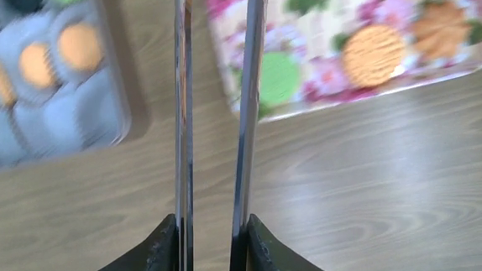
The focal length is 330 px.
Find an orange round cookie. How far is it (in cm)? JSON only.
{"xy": [374, 50], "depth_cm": 26.4}
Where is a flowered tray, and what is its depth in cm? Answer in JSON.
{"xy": [315, 14], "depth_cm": 27.5}
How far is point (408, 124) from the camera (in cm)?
28.7
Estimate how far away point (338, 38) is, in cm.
27.6
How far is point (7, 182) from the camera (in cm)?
37.7
